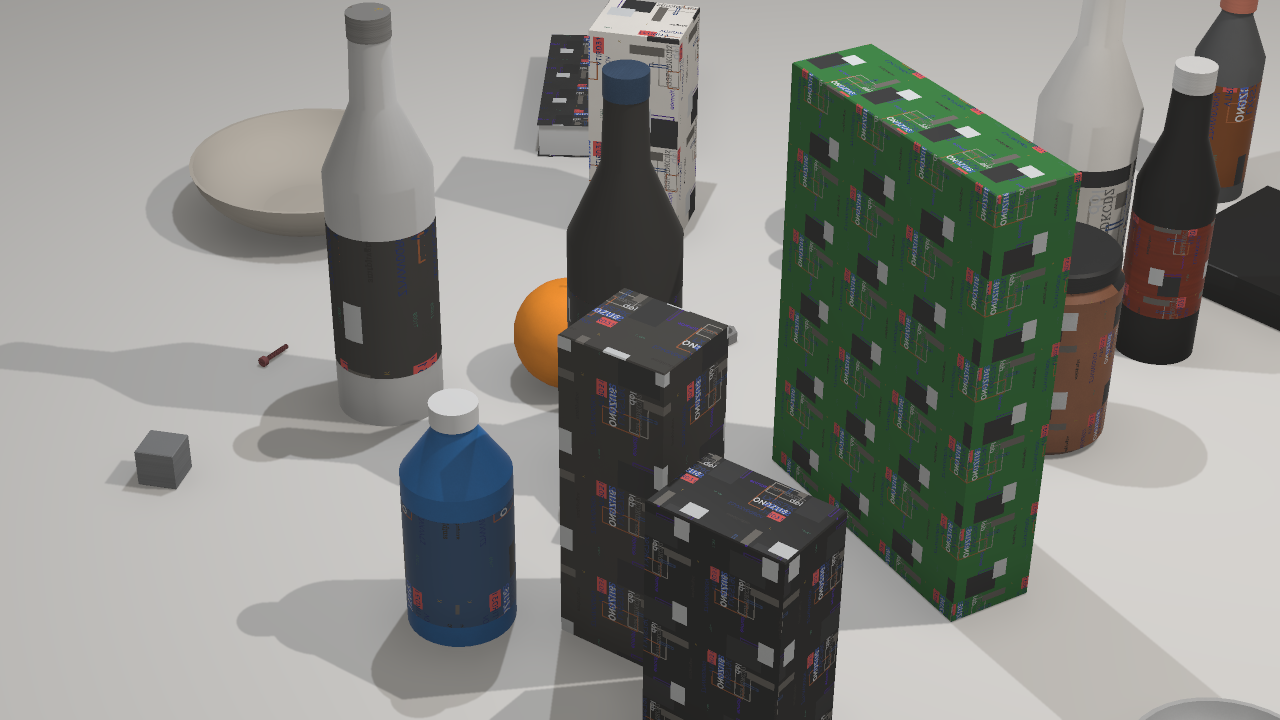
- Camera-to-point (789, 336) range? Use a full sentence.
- Measured from the camera, point (789, 336) is 4.7 ft away.
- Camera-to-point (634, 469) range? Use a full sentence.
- Measured from the camera, point (634, 469) is 4.1 ft away.
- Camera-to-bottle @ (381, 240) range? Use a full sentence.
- Measured from the camera, the bottle @ (381, 240) is 4.8 ft away.
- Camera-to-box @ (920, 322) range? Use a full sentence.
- Measured from the camera, the box @ (920, 322) is 4.2 ft away.
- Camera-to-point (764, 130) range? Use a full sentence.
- Measured from the camera, point (764, 130) is 6.4 ft away.
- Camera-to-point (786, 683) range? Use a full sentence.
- Measured from the camera, point (786, 683) is 3.9 ft away.
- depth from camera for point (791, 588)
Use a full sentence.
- The camera sees point (791, 588) at a depth of 3.8 ft.
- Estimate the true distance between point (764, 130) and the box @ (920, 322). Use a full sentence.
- Taking depth into account, point (764, 130) and the box @ (920, 322) are 2.2 ft apart.
